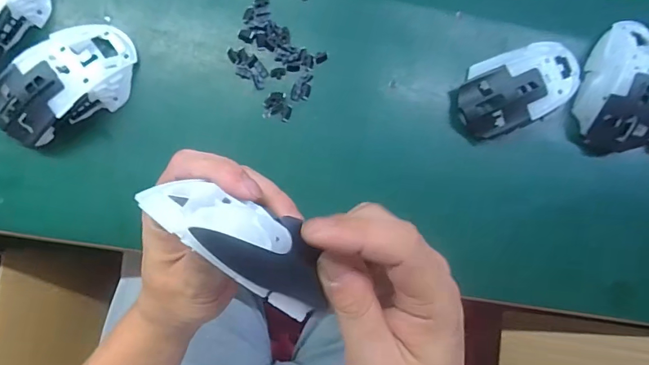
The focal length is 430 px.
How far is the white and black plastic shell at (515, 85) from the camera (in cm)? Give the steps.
Endpoints: (450, 112), (579, 63)
Physical size: about 12.0 cm
Size in pixels = sqrt((579 - 450)^2 + (112 - 63)^2) = 138 px
Distance from the camera = focal length * physical size / size in pixels = 430 * 12.0 / 138 = 37.4 cm
